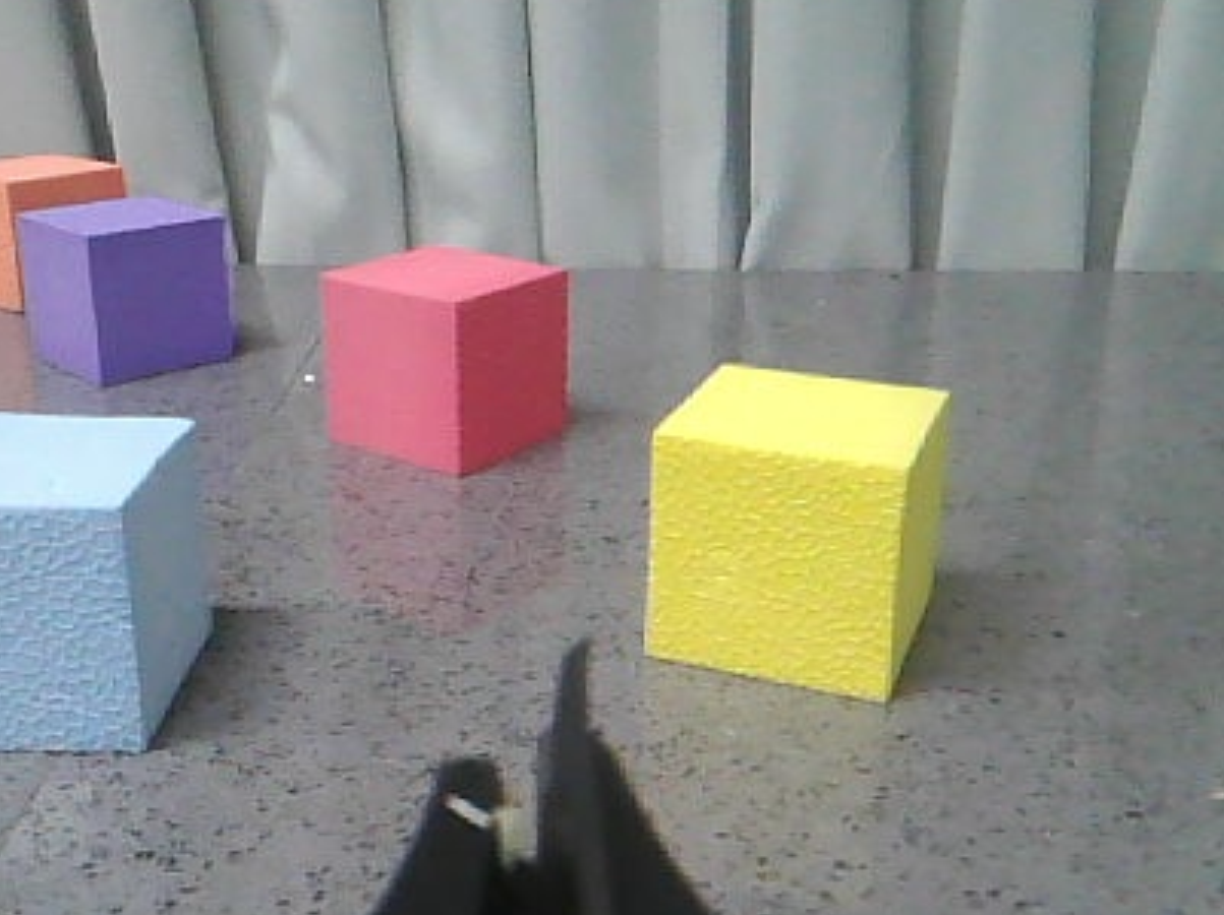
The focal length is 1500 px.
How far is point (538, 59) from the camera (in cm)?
74.6
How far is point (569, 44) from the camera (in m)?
0.739
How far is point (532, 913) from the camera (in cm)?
9.5
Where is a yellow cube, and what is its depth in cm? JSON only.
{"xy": [795, 504], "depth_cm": 34.5}
